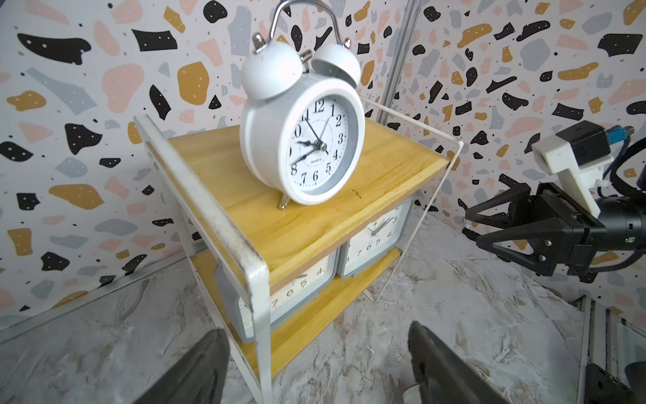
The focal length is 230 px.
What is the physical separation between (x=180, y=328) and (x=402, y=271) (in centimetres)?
49.5

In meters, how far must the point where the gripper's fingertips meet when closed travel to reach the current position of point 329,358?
0.38

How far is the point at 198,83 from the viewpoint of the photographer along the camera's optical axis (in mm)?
396

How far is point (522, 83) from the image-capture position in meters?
0.56

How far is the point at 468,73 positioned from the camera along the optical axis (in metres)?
0.62

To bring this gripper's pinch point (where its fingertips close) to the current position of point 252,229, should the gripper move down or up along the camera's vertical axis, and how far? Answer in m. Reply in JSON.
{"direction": "up", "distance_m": 0.038}

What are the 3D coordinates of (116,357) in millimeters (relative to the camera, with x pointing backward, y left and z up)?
(-368, 331, -224)

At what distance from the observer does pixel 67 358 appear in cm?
35.8

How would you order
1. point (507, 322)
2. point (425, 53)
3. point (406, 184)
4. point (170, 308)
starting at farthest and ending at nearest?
point (425, 53) → point (507, 322) → point (170, 308) → point (406, 184)

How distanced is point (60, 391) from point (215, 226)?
1.477 ft

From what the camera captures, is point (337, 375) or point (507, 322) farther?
point (507, 322)

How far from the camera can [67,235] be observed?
372mm

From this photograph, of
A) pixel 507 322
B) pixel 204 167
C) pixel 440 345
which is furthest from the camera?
pixel 507 322

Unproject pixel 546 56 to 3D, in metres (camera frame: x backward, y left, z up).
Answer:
(-0.515, -0.518, 0.327)

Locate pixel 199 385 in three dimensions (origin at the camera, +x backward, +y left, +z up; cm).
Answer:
(-7.3, 3.9, -5.3)

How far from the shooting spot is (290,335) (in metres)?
0.28

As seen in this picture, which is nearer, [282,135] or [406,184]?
[282,135]

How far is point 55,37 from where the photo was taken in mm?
267

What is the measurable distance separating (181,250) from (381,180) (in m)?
0.52

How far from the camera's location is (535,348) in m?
0.48

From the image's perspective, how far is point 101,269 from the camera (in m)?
0.44

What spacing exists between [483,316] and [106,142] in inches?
31.16

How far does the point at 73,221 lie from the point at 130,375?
0.819ft

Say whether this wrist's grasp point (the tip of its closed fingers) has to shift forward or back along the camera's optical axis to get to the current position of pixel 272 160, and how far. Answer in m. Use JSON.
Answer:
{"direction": "forward", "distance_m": 0.043}

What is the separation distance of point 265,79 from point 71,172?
40.3 cm

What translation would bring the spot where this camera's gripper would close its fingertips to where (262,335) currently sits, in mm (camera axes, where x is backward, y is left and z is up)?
(-56, 38, -28)

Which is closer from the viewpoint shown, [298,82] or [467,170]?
[298,82]
